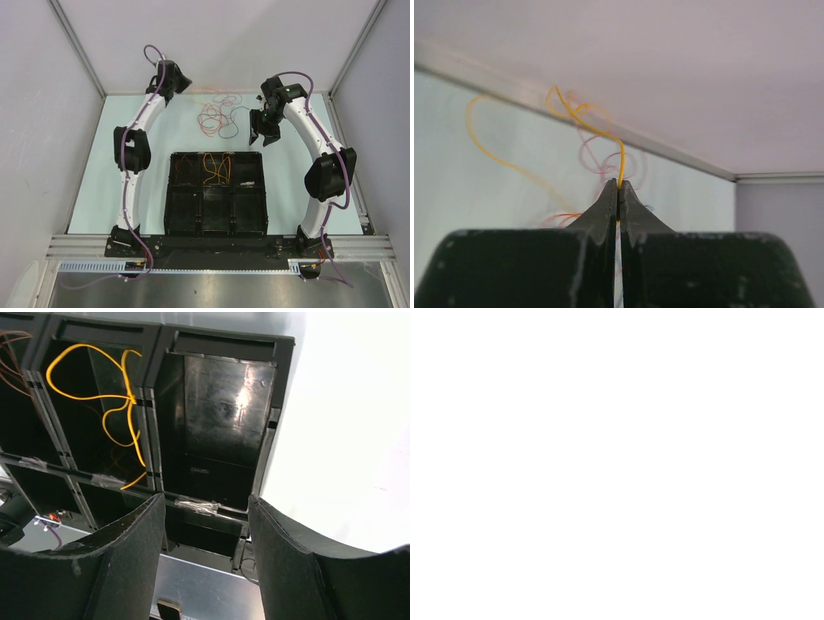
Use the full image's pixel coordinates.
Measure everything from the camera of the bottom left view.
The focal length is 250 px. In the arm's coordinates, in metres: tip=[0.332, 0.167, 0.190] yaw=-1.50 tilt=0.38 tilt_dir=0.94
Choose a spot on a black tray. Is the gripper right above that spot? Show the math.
Black tray: at (224, 340)
Spot straight below the gripper: (251, 394)
Error right in the picture ≈ -0.025 m
Error up in the picture ≈ 0.060 m
Picture right, in the arm's axes = (cos(yaw), sin(yaw)) = (cos(-1.50), sin(-1.50)) = (0.071, -0.997)
Picture up, in the arm's axes = (-sin(yaw), cos(yaw)) = (0.997, 0.071)
Move = error right × picture right + error up × picture up = -0.025 × (0.071, -0.997) + 0.060 × (0.997, 0.071) = (0.058, 0.029) m
New position = tip + move = (0.332, 0.167) + (0.058, 0.029) = (0.390, 0.196) m
Length of the move = √(0.058² + 0.029²) = 0.065 m
Lined up (within 0.02 m)? 0.065 ≥ 0.02, so no
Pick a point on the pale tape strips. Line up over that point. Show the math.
Pale tape strips: at (198, 504)
Spot straight below the gripper: (251, 394)
Error right in the picture ≈ -0.041 m
Error up in the picture ≈ -0.108 m
Picture right, in the arm's axes = (cos(yaw), sin(yaw)) = (cos(-1.50), sin(-1.50)) = (0.071, -0.997)
Picture up, in the arm's axes = (-sin(yaw), cos(yaw)) = (0.997, 0.071)
Move = error right × picture right + error up × picture up = -0.041 × (0.071, -0.997) + (-0.108) × (0.997, 0.071) = (-0.111, 0.033) m
New position = tip + move = (0.332, 0.167) + (-0.111, 0.033) = (0.221, 0.200) m
Length of the move = √((-0.111)² + 0.033²) = 0.116 m
Already lined up (within 0.02 m)? 0.116 ≥ 0.02, so no
